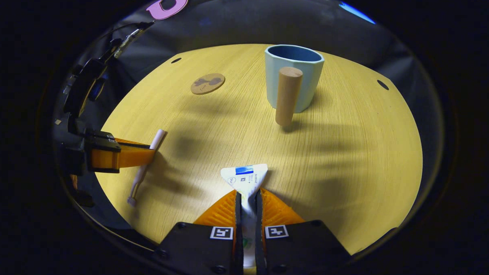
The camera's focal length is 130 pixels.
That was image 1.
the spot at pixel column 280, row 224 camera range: 73mm
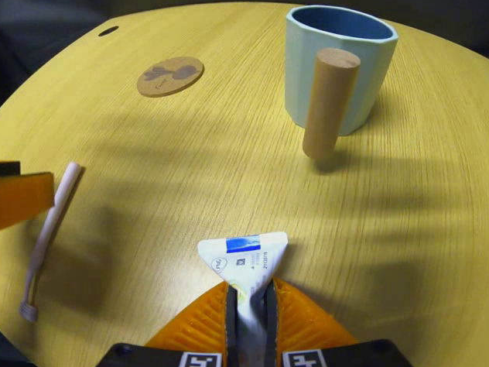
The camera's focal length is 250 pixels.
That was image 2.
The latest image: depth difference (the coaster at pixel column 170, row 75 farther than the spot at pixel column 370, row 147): 72mm
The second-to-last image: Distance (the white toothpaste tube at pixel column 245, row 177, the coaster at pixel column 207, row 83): 240mm
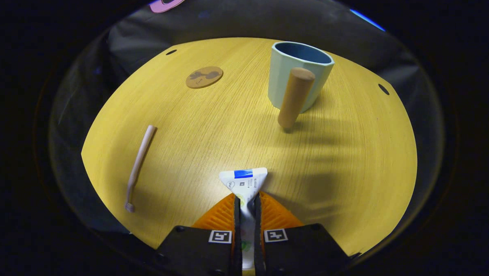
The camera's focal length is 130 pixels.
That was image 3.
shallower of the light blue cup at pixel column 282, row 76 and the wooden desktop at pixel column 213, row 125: the light blue cup
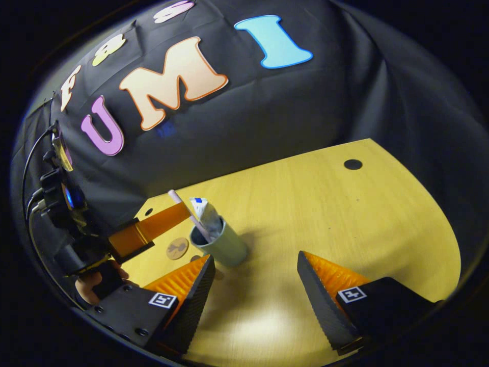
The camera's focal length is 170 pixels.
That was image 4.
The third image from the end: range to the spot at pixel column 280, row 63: 251mm
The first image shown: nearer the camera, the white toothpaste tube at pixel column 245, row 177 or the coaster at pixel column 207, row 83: the white toothpaste tube
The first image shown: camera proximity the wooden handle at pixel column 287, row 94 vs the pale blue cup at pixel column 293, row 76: the pale blue cup
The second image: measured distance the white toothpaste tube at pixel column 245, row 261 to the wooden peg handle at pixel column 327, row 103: 106mm
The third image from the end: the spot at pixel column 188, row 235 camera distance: 162mm
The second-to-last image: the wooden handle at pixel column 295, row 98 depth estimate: 108mm
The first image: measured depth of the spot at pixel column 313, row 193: 127mm
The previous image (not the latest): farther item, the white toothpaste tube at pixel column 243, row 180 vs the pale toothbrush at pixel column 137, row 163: the pale toothbrush
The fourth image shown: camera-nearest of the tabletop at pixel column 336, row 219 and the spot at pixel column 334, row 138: the tabletop at pixel column 336, row 219
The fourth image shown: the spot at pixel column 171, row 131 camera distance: 530mm
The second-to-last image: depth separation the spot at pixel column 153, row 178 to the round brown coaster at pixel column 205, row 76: 85mm
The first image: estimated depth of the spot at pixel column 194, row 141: 190mm
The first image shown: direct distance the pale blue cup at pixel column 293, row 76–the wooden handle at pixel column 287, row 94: 25mm
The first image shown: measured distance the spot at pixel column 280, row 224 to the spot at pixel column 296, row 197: 67mm
